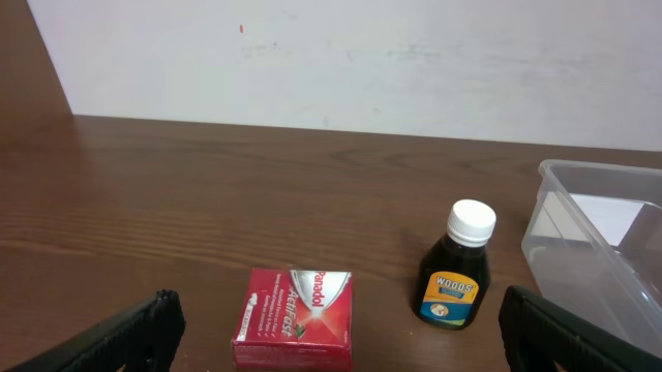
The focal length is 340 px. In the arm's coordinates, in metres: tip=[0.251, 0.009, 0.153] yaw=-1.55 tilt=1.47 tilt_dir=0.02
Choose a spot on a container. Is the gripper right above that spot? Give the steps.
Container: at (592, 243)
Spot straight below the gripper: below the picture
Error right in the picture ≈ 0.189 m
Error up in the picture ≈ 0.118 m
Picture right, in the arm's axes = (cos(yaw), sin(yaw)) = (cos(-1.55), sin(-1.55)) = (0.021, -1.000)
Picture up, in the arm's axes = (-sin(yaw), cos(yaw)) = (1.000, 0.021)
Move = error right * picture right + error up * picture up = 0.189 * (0.021, -1.000) + 0.118 * (1.000, 0.021) = (0.122, -0.187) m
New position = tip + move = (0.251, 0.009) + (0.122, -0.187) = (0.373, -0.178) m
Length of the move = sqrt(0.122^2 + (-0.187)^2) = 0.223 m
Lined up (within 0.02 m)? 0.223 >= 0.02, so no
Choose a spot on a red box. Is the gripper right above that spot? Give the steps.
Red box: at (293, 335)
Spot straight below the gripper: below the picture
Error right in the picture ≈ -0.021 m
Error up in the picture ≈ 0.083 m
Picture right, in the arm's axes = (cos(yaw), sin(yaw)) = (cos(-1.55), sin(-1.55)) = (0.021, -1.000)
Picture up, in the arm's axes = (-sin(yaw), cos(yaw)) = (1.000, 0.021)
Move = error right * picture right + error up * picture up = -0.021 * (0.021, -1.000) + 0.083 * (1.000, 0.021) = (0.083, 0.023) m
New position = tip + move = (0.251, 0.009) + (0.083, 0.023) = (0.334, 0.032) m
Length of the move = sqrt(0.083^2 + 0.023^2) = 0.086 m
Lined up (within 0.02 m)? 0.086 >= 0.02, so no
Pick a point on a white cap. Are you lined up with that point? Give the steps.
White cap: at (472, 218)
Spot straight below the gripper: below the picture
Error right in the picture ≈ 0.098 m
Error up in the picture ≈ 0.120 m
Picture right, in the arm's axes = (cos(yaw), sin(yaw)) = (cos(-1.55), sin(-1.55)) = (0.021, -1.000)
Picture up, in the arm's axes = (-sin(yaw), cos(yaw)) = (1.000, 0.021)
Move = error right * picture right + error up * picture up = 0.098 * (0.021, -1.000) + 0.120 * (1.000, 0.021) = (0.122, -0.095) m
New position = tip + move = (0.251, 0.009) + (0.122, -0.095) = (0.373, -0.086) m
Length of the move = sqrt(0.122^2 + (-0.095)^2) = 0.155 m
Lined up (within 0.02 m)? 0.155 >= 0.02, so no
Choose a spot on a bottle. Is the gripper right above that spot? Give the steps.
Bottle: at (453, 272)
Spot straight below the gripper: below the picture
Error right in the picture ≈ 0.093 m
Error up in the picture ≈ 0.113 m
Picture right, in the arm's axes = (cos(yaw), sin(yaw)) = (cos(-1.55), sin(-1.55)) = (0.021, -1.000)
Picture up, in the arm's axes = (-sin(yaw), cos(yaw)) = (1.000, 0.021)
Move = error right * picture right + error up * picture up = 0.093 * (0.021, -1.000) + 0.113 * (1.000, 0.021) = (0.115, -0.091) m
New position = tip + move = (0.251, 0.009) + (0.115, -0.091) = (0.366, -0.082) m
Length of the move = sqrt(0.115^2 + (-0.091)^2) = 0.147 m
Lined up (within 0.02 m)? 0.147 >= 0.02, so no
